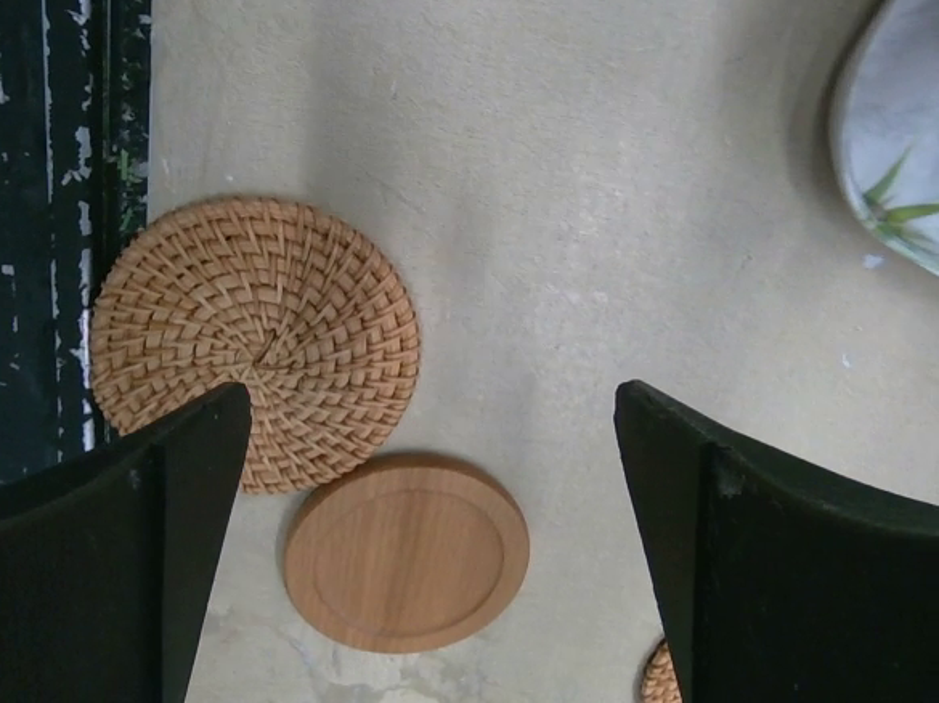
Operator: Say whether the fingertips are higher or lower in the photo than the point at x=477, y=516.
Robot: Higher.
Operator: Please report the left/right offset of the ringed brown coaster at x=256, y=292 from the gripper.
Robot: 0.051 metres left.
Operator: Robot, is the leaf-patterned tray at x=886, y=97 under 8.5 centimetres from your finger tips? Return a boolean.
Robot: false
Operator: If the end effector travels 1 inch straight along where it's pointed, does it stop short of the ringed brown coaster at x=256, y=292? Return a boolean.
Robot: true
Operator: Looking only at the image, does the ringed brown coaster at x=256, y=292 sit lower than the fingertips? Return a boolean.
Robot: False.
